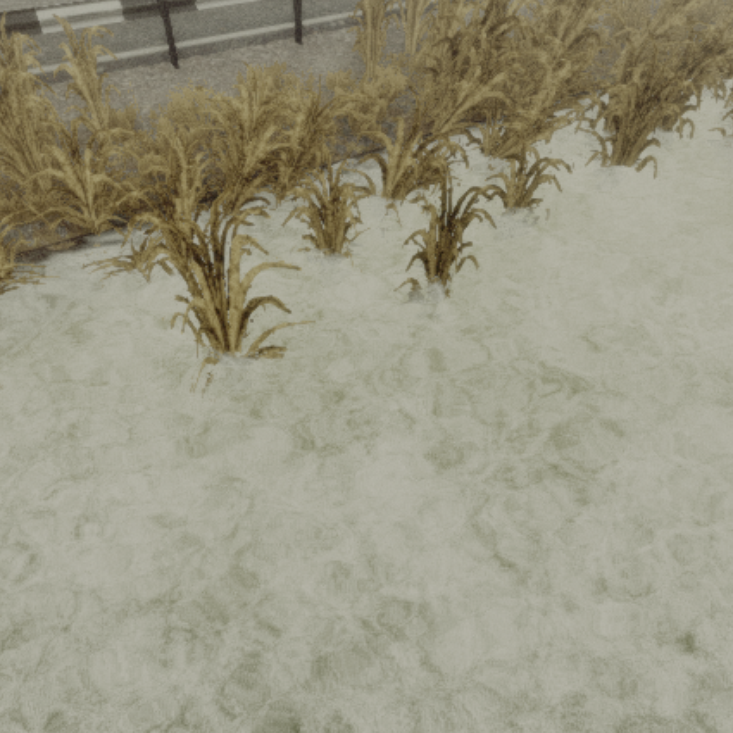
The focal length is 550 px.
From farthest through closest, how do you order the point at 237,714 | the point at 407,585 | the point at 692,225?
the point at 692,225
the point at 407,585
the point at 237,714

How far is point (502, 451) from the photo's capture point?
179 inches

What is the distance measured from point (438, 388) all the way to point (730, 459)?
227 centimetres

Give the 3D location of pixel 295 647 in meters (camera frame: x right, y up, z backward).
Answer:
(-0.45, -1.69, -3.59)

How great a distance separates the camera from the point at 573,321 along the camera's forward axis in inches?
217

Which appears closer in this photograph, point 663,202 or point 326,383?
point 326,383

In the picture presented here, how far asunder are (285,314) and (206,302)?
65.7 inches

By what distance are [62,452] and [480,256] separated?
448 centimetres

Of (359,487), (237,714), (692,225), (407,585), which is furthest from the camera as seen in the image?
(692,225)

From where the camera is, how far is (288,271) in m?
5.76

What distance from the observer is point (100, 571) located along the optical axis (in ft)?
12.4

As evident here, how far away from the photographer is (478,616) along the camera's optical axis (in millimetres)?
3776

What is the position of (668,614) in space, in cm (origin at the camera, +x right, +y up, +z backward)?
(189, -154, -386)

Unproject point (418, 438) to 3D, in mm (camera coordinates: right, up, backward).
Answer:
(399, -552, -4574)

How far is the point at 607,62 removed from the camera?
26.3 ft

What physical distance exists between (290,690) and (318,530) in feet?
3.12

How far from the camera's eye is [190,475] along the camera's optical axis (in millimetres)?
4260

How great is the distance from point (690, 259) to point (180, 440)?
5.63m

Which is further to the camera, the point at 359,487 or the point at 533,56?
the point at 533,56

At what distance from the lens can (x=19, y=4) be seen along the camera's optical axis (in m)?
8.22

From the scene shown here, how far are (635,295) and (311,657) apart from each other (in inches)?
179

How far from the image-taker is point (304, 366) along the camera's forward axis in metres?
4.99

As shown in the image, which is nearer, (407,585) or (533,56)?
(407,585)
